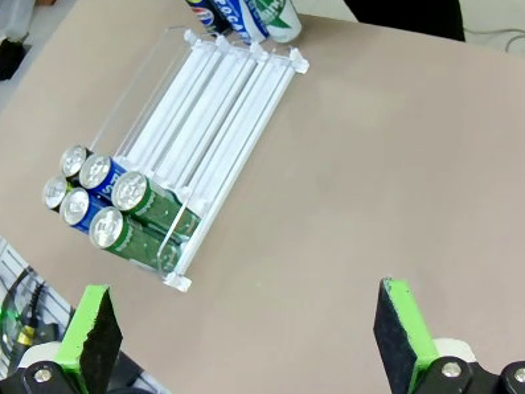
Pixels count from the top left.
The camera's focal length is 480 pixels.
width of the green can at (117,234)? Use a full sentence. The real-world width of the green can at (117,234) is close to 4.5 centimetres.
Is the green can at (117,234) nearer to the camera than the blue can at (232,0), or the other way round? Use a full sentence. When the blue can at (232,0) and the green can at (117,234) are compared by distance to the camera, the closer is the green can.
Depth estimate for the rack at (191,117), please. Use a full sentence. The camera is separated from the rack at (191,117) by 76.7 centimetres.
